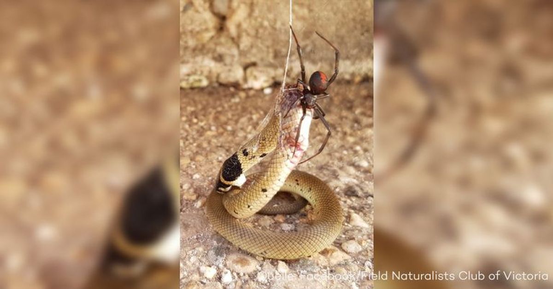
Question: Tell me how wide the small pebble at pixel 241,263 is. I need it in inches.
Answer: 0.3 in.

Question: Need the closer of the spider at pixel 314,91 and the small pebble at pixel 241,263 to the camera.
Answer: The spider.

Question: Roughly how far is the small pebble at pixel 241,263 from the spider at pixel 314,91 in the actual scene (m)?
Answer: 0.078 m.

